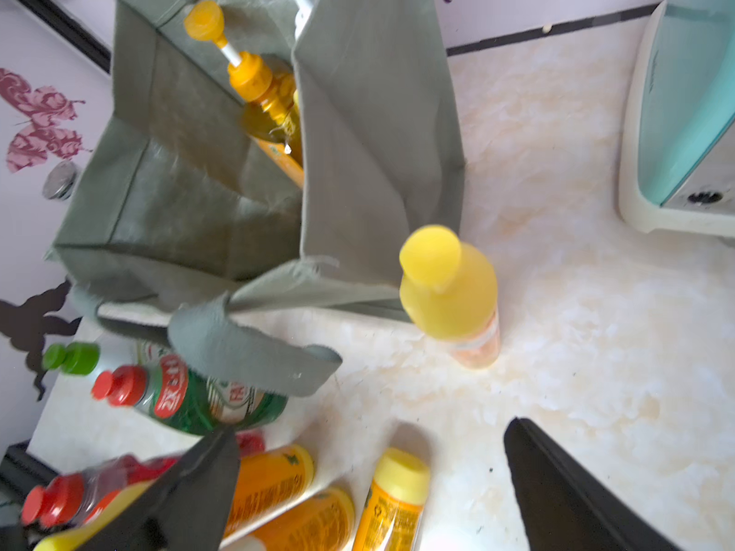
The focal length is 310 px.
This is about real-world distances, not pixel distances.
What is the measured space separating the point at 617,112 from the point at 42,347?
40.64 inches

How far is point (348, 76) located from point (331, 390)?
0.326 metres

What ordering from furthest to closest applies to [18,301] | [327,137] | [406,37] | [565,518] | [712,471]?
[18,301] > [712,471] > [406,37] > [327,137] > [565,518]

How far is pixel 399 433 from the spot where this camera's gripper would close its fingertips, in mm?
280

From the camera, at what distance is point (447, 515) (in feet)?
1.022

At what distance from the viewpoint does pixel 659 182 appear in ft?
0.870

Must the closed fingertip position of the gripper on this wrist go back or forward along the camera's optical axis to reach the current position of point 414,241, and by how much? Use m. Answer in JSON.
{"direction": "forward", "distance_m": 0.048}

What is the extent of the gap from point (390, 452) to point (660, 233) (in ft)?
1.131

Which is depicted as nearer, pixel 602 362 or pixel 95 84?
pixel 602 362

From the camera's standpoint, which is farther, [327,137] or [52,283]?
[52,283]

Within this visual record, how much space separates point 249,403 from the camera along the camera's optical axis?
0.357 m

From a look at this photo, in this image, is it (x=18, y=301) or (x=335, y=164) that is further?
(x=18, y=301)

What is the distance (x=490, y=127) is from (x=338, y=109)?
0.310 metres

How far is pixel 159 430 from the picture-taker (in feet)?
1.566

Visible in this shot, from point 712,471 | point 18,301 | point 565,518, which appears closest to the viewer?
point 565,518

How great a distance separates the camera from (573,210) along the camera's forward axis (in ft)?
1.134

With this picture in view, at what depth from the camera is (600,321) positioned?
0.308 meters

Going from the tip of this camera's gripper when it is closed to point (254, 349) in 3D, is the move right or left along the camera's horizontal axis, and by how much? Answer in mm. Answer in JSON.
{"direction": "left", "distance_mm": 62}

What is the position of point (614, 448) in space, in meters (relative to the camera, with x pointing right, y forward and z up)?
(0.223, 0.279, -0.145)

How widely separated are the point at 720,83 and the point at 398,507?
38.2 centimetres

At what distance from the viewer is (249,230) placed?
1.229 feet

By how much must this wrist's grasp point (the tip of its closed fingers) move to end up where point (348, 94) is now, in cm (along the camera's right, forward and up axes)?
(-1.4, 8.9, 15.1)

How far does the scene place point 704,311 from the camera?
0.280 m

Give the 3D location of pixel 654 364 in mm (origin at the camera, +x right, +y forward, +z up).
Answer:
(266, 284, -76)

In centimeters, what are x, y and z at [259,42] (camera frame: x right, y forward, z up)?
(-9.0, 25.5, 18.3)

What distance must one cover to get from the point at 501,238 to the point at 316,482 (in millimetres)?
346

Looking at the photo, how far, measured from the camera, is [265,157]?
0.382 m
